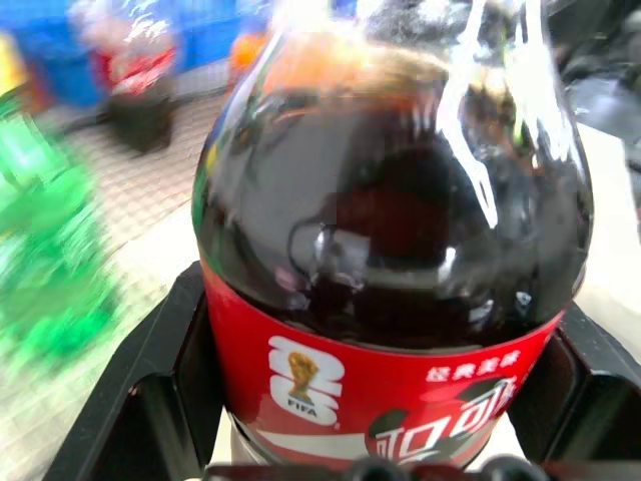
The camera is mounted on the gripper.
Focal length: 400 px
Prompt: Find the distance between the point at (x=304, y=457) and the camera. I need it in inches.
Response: 2.6 in

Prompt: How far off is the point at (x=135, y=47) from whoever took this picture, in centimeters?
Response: 31.1 cm

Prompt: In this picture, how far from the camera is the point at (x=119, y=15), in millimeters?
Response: 296 mm

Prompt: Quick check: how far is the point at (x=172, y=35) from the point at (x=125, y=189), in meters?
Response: 0.138 m

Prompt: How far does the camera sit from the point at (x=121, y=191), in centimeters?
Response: 33.7 cm

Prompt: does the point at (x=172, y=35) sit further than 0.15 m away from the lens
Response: yes

